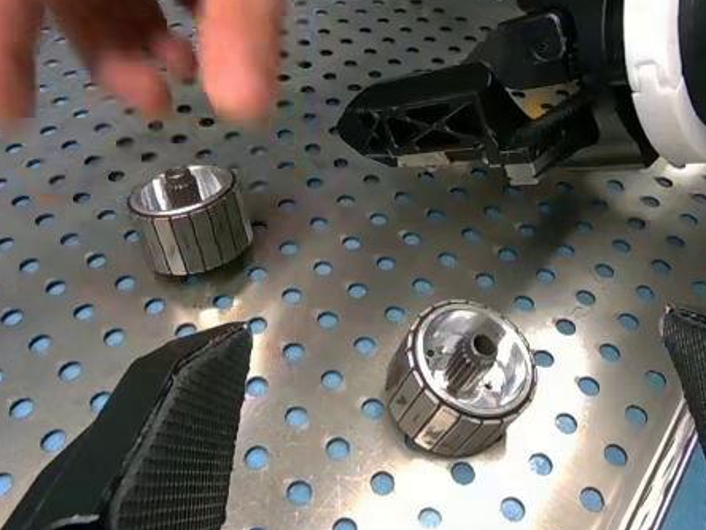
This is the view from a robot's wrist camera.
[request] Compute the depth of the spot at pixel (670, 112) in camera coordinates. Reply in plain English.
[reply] 14.5 cm, roughly.
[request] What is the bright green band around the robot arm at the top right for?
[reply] The band around the arm at the top right is white, not green.
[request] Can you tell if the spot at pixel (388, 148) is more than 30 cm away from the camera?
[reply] No
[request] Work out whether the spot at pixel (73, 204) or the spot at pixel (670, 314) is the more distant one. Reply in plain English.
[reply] Probably the spot at pixel (73, 204).
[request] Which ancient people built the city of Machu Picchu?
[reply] The Inca
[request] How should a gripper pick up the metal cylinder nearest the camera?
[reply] Close the jaws evenly on opposite sides of its outer wall and lift it straight up, keeping clear of the post in the middle.
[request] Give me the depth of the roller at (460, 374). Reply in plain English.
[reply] 15.7 cm or so.
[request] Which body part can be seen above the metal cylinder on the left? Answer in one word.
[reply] Hand
